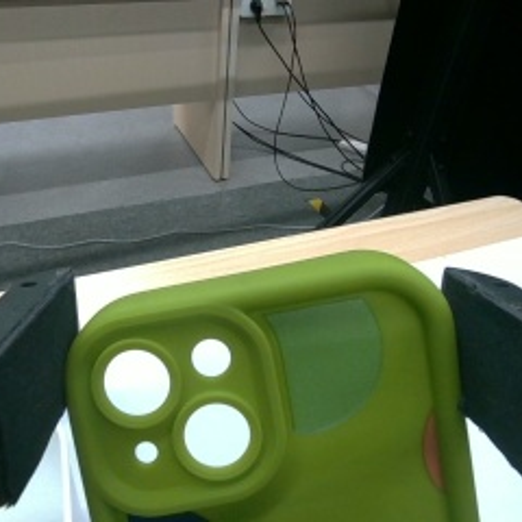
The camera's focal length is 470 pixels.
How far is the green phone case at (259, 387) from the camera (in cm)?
8.7
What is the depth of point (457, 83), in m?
1.249
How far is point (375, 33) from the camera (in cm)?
166.5
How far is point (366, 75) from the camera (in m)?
1.765
